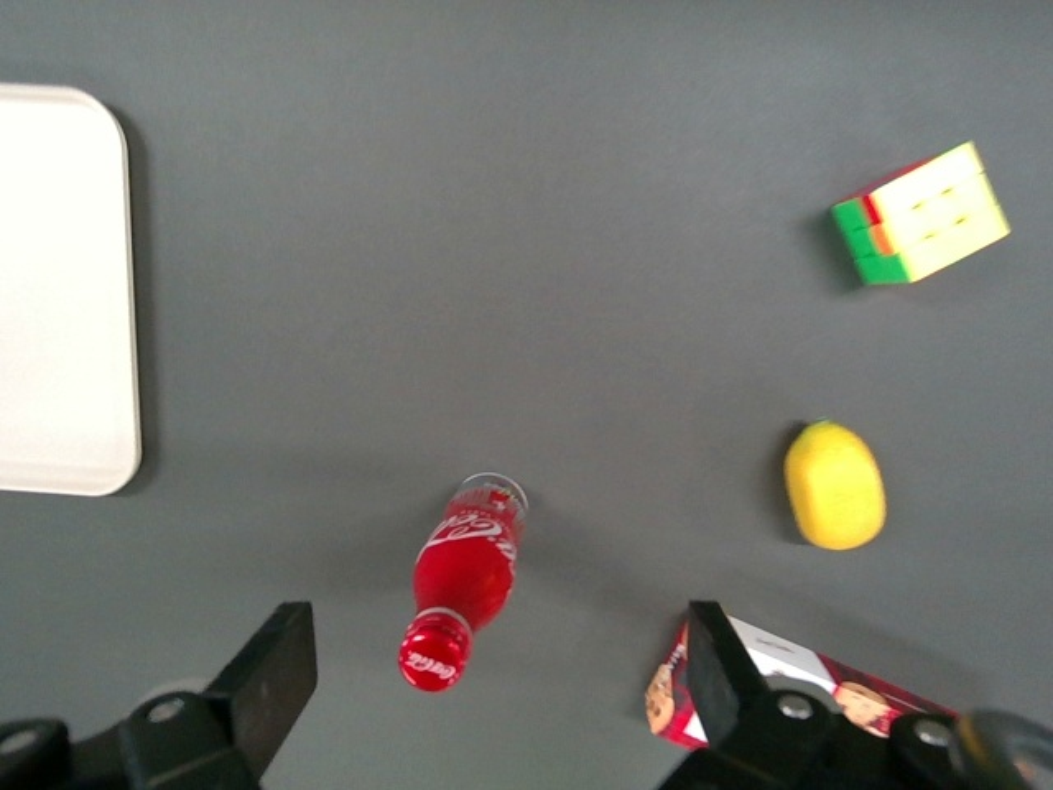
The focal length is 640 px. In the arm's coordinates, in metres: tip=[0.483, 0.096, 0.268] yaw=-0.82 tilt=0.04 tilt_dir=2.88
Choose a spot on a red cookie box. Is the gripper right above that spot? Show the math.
Red cookie box: at (864, 703)
Where the gripper would land: (537, 412)
Gap right in the image ~ 0.213 m
Gap up in the image ~ -0.191 m
Image right, in the arm's axes = (cos(yaw), sin(yaw)) = (cos(-0.82), sin(-0.82)) = (0.682, -0.731)
Image up, in the arm's axes = (-sin(yaw), cos(yaw)) = (0.731, 0.682)
Move = gap right * image right + gap up * image up = 0.213 * (0.682, -0.731) + (-0.191) * (0.731, 0.682) = (0.006, -0.286) m
New position = tip + move = (0.483, 0.096) + (0.006, -0.286) = (0.489, -0.190) m
Distance to move = sqrt(0.006**2 + (-0.286)**2) = 0.286 m
Lined up (within 0.02 m)? 0.286 >= 0.02, so no
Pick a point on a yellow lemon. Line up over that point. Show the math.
Yellow lemon: at (833, 484)
Where the gripper would land: (537, 412)
Gap right in the image ~ 0.180 m
Gap up in the image ~ -0.039 m
Image right, in the arm's axes = (cos(yaw), sin(yaw)) = (cos(-0.82), sin(-0.82)) = (0.682, -0.731)
Image up, in the arm's axes = (-sin(yaw), cos(yaw)) = (0.731, 0.682)
Move = gap right * image right + gap up * image up = 0.180 * (0.682, -0.731) + (-0.039) * (0.731, 0.682) = (0.094, -0.158) m
New position = tip + move = (0.483, 0.096) + (0.094, -0.158) = (0.577, -0.062) m
Distance to move = sqrt(0.094**2 + (-0.158)**2) = 0.184 m
Lined up to begin with (within 0.02 m)? 0.184 >= 0.02, so no
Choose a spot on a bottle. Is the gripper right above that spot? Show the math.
Bottle: at (463, 576)
Where the gripper would land: (537, 412)
Gap right in the image ~ -0.032 m
Gap up in the image ~ -0.056 m
Image right, in the arm's axes = (cos(yaw), sin(yaw)) = (cos(-0.82), sin(-0.82)) = (0.682, -0.731)
Image up, in the arm's axes = (-sin(yaw), cos(yaw)) = (0.731, 0.682)
Move = gap right * image right + gap up * image up = -0.032 * (0.682, -0.731) + (-0.056) * (0.731, 0.682) = (-0.063, -0.015) m
New position = tip + move = (0.483, 0.096) + (-0.063, -0.015) = (0.420, 0.081) m
Distance to move = sqrt((-0.063)**2 + (-0.015)**2) = 0.065 m
Lined up (within 0.02 m)? 0.065 >= 0.02, so no
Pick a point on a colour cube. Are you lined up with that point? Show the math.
Colour cube: at (922, 213)
Where the gripper would land: (537, 412)
Gap right in the image ~ 0.217 m
Gap up in the image ~ 0.118 m
Image right, in the arm's axes = (cos(yaw), sin(yaw)) = (cos(-0.82), sin(-0.82)) = (0.682, -0.731)
Image up, in the arm's axes = (-sin(yaw), cos(yaw)) = (0.731, 0.682)
Move = gap right * image right + gap up * image up = 0.217 * (0.682, -0.731) + 0.118 * (0.731, 0.682) = (0.234, -0.078) m
New position = tip + move = (0.483, 0.096) + (0.234, -0.078) = (0.717, 0.018) m
Distance to move = sqrt(0.234**2 + (-0.078)**2) = 0.247 m
Lined up (within 0.02 m)? 0.247 >= 0.02, so no
